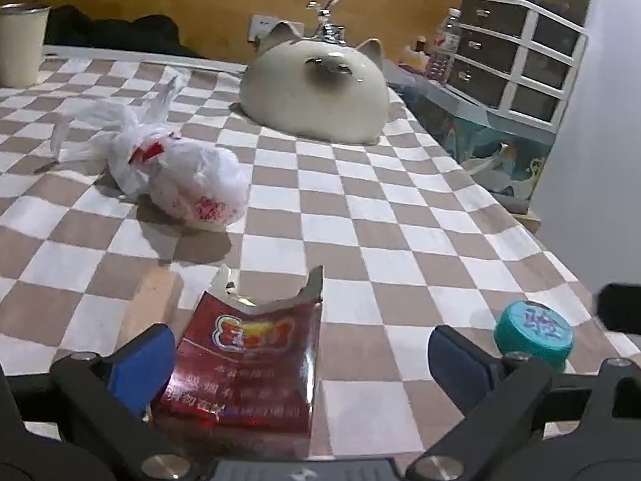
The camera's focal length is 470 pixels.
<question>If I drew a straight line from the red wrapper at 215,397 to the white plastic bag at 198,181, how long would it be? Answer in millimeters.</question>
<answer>139 mm</answer>
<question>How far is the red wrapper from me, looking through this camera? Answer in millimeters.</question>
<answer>141 mm</answer>
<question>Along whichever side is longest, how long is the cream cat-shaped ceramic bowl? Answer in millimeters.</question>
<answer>166 mm</answer>
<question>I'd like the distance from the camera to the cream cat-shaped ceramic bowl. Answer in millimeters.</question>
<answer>483 mm</answer>
